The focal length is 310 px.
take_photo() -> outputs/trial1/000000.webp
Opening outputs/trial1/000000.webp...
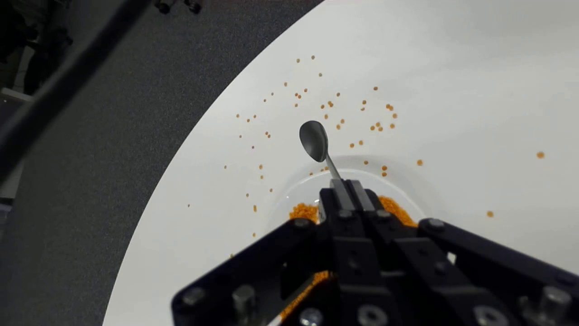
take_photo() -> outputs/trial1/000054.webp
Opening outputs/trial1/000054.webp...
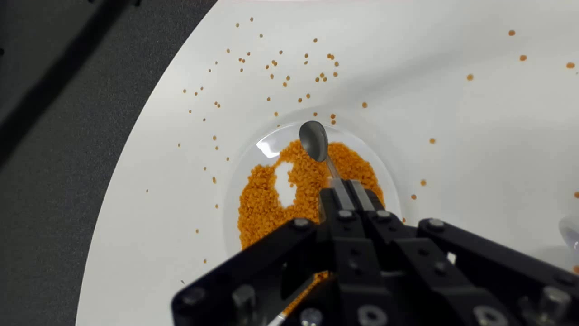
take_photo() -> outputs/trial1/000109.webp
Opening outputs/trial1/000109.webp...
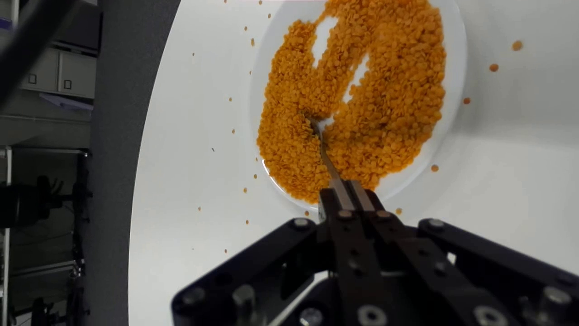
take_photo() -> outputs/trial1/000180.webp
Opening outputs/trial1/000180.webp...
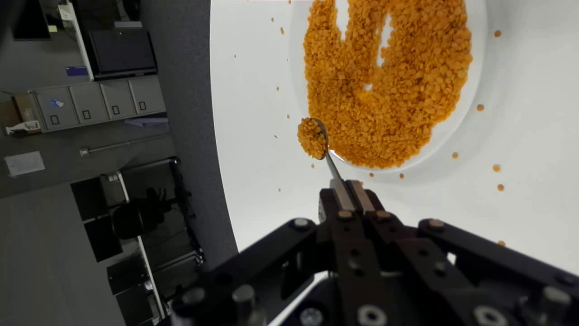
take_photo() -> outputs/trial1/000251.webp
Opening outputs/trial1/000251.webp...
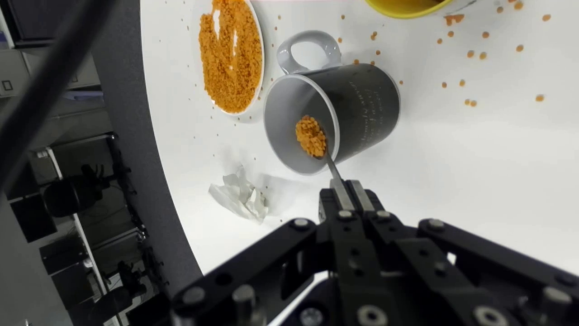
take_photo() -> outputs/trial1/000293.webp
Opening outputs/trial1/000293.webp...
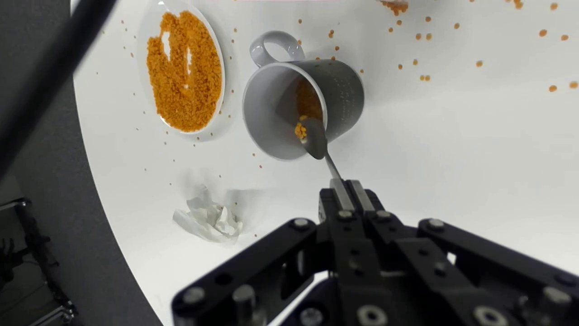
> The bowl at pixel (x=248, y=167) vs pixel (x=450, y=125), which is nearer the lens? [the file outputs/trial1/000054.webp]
pixel (x=450, y=125)
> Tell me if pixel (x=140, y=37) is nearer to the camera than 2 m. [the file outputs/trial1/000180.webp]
no
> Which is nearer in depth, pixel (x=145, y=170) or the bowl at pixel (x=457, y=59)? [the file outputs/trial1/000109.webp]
bowl at pixel (x=457, y=59)
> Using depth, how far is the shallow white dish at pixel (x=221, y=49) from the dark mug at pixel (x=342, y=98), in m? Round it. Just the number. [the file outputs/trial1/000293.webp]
0.22
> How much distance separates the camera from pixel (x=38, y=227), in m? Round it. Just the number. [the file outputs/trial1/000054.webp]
2.23
